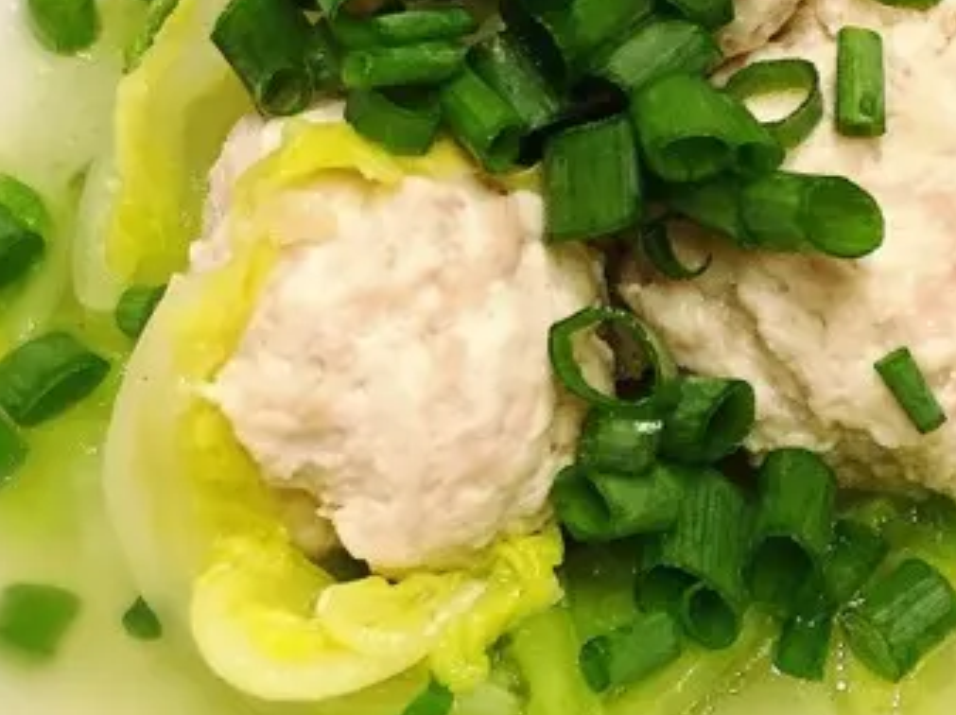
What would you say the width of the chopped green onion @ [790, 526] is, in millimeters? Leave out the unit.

7

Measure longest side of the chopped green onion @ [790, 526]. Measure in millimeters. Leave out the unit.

15

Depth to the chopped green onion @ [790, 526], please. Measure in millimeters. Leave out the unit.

284

